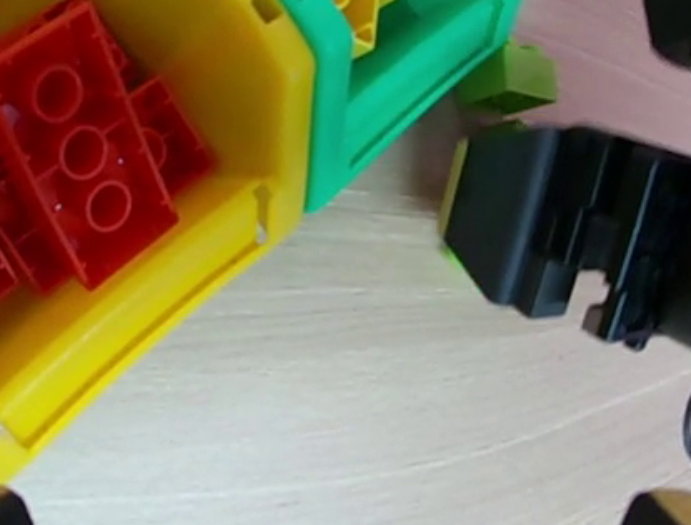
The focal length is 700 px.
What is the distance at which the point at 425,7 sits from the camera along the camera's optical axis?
0.865ft

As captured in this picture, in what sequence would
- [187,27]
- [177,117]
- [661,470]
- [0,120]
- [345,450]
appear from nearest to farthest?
[0,120] < [187,27] < [177,117] < [345,450] < [661,470]

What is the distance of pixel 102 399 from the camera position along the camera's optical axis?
20.4cm

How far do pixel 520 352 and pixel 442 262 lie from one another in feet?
0.200

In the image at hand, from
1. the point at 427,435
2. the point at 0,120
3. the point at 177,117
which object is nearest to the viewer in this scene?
the point at 0,120

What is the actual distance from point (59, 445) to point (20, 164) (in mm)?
95

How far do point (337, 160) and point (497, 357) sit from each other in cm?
13.8

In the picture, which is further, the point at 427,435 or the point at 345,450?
the point at 427,435

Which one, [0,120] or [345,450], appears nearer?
[0,120]

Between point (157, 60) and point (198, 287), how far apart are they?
0.208 ft

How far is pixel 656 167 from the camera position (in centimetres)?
18.9

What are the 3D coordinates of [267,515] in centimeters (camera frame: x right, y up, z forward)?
(-2.6, -8.9, 23.3)

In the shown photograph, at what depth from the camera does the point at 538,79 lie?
27.0cm

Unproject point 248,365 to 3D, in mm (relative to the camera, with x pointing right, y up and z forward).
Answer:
(-32, -35, 231)

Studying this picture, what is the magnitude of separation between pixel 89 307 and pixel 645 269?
0.160 m

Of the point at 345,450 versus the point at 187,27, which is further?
the point at 345,450

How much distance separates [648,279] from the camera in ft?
0.675

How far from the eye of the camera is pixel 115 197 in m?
0.169

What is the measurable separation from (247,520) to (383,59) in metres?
0.163

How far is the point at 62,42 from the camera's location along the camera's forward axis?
5.60 inches

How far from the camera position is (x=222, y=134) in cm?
18.4

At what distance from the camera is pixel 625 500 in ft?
1.152

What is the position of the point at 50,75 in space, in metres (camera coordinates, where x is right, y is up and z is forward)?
(-0.067, 0.041, 0.145)
